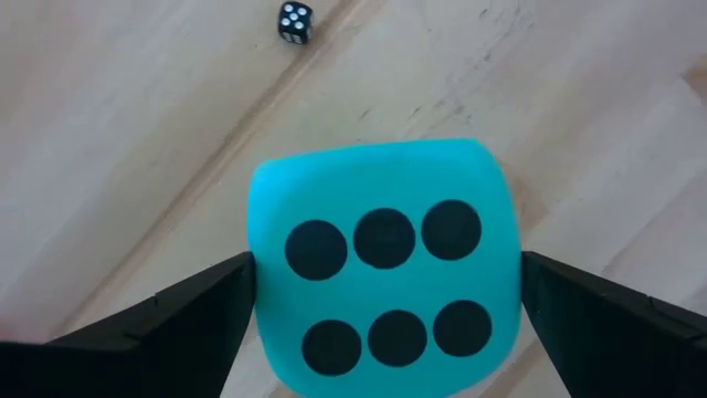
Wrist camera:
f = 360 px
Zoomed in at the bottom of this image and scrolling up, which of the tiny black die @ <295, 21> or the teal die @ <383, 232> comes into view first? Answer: the teal die
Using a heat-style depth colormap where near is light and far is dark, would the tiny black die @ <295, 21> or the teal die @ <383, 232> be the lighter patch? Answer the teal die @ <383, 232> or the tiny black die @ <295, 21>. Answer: the teal die
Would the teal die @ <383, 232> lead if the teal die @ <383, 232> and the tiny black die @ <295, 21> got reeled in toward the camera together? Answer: yes
